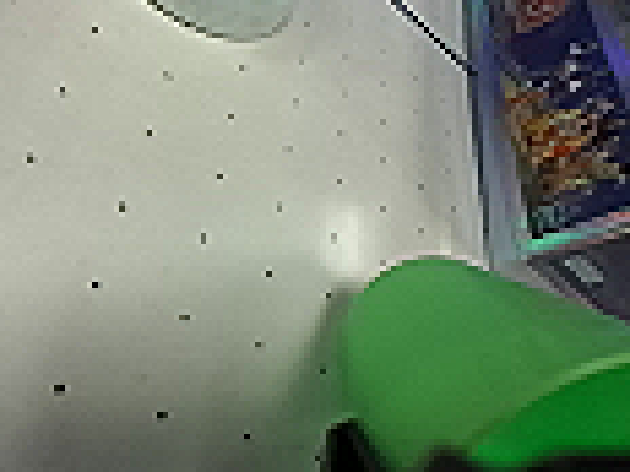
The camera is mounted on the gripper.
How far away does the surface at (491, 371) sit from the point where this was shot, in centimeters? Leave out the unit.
9.6

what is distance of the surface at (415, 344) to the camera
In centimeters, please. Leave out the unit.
12.0

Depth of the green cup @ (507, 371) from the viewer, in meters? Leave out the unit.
0.094

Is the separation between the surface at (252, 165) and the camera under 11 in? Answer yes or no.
yes

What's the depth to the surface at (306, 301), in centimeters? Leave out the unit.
16.6

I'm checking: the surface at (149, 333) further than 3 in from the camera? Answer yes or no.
yes

